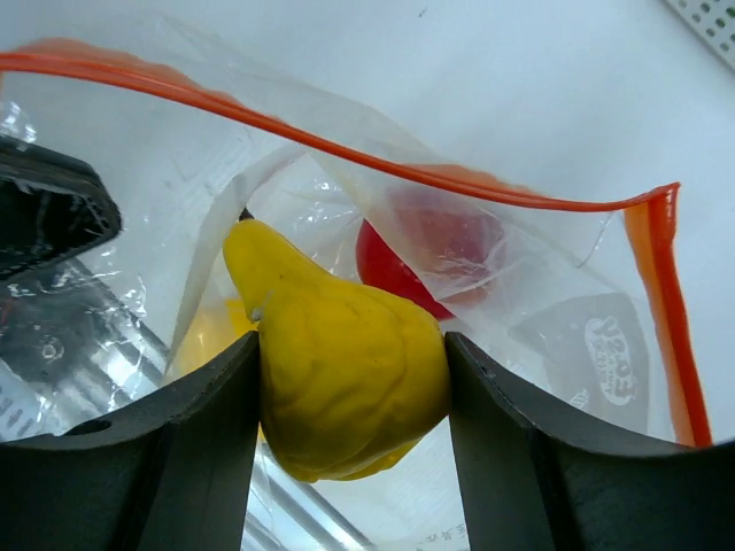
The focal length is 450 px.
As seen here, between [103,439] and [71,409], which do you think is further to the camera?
[71,409]

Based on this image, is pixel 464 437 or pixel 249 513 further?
pixel 249 513

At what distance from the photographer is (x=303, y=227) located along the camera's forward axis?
286mm

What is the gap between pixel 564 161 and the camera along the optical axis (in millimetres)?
271

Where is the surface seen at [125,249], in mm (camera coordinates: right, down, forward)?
(-165, -20, 306)

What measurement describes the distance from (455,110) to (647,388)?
20.5 centimetres

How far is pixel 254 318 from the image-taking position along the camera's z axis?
5.22 inches

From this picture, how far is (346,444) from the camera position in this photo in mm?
113

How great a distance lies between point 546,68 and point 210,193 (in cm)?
22.5

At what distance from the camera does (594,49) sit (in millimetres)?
267

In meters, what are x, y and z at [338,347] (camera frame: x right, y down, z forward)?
(-0.007, 0.017, 0.114)

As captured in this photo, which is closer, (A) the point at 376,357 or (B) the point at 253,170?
(A) the point at 376,357

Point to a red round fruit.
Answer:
(431, 258)

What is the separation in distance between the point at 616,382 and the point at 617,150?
0.139 meters

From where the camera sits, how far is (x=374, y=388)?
11.2 centimetres

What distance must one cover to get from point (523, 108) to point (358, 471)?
237mm

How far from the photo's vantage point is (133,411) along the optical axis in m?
0.082

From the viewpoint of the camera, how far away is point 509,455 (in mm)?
77

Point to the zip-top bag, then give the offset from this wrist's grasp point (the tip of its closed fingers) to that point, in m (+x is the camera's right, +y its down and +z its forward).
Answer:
(551, 299), offset (0.115, -0.008, 0.122)
